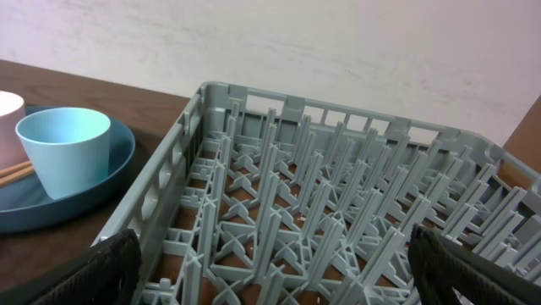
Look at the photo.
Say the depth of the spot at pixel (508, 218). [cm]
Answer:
~35.1 cm.
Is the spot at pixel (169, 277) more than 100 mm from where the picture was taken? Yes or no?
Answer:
Yes.
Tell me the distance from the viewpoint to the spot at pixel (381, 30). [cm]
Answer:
~52.0 cm.
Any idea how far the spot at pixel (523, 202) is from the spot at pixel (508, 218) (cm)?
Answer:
~6.1 cm.
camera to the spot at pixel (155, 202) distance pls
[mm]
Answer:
~240 mm.
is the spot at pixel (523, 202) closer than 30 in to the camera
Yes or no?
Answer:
Yes.
